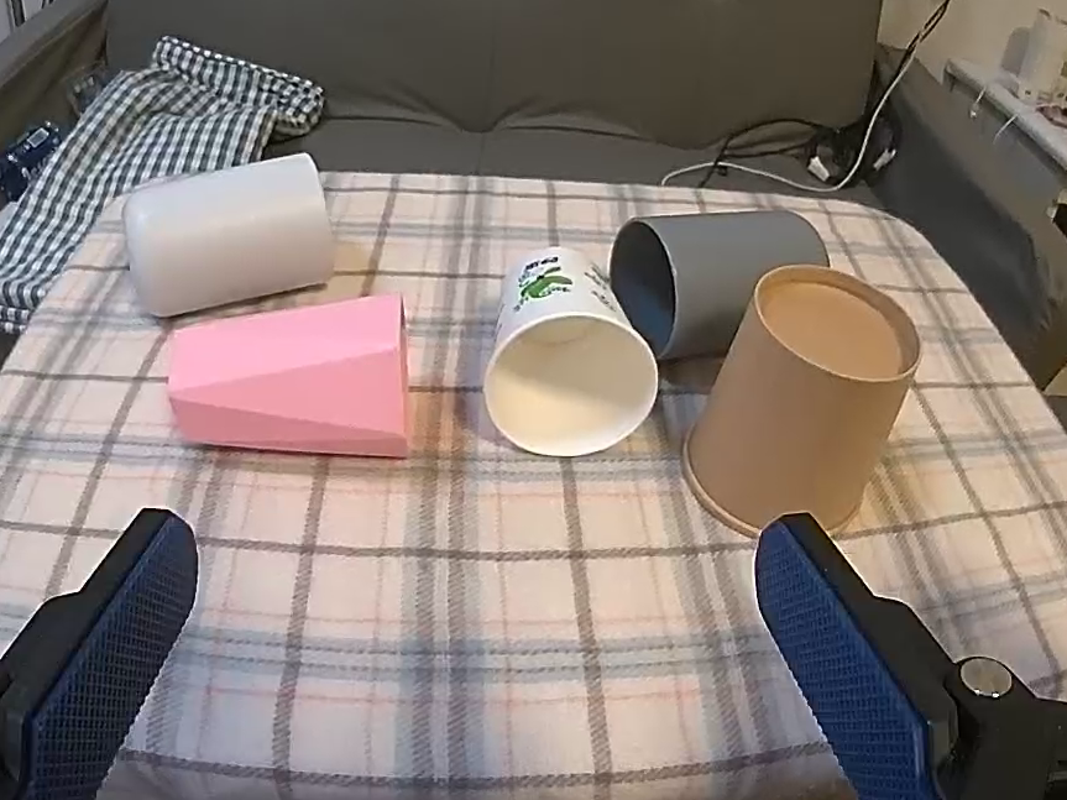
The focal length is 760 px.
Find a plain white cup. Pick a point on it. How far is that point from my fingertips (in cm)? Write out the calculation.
Where the fingertips would meet: pixel (473, 509), depth ≈ 13.1 cm
Plain white cup: pixel (574, 377), depth ≈ 31.4 cm
Ahead = object depth - fingertip depth = 31.4 - 13.1 = 18.3 cm
Right of the fingertips ≈ 4.1 cm
Down from the fingertips ≈ -0.7 cm
Total distance = √(ahead² + right² + down²) = √(18.3² + 4.1² + (-0.7)²) = 18.8 cm
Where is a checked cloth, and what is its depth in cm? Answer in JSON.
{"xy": [456, 651], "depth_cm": 25.2}
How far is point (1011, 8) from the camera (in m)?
1.026
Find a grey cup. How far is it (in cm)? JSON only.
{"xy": [684, 276], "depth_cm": 33.9}
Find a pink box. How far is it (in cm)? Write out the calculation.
Position in the image: (299, 377)
Opposite edges: (283, 311), (289, 451)
Size in the image = √((289 - 283)² + (451 - 311)²) = 140 px
Actual size ≈ 5.6 cm
Depth = focal length × actual size / size in the image = 760 × 5.6 / 140 = 30.4 cm
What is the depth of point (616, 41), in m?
1.001
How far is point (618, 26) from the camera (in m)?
0.991
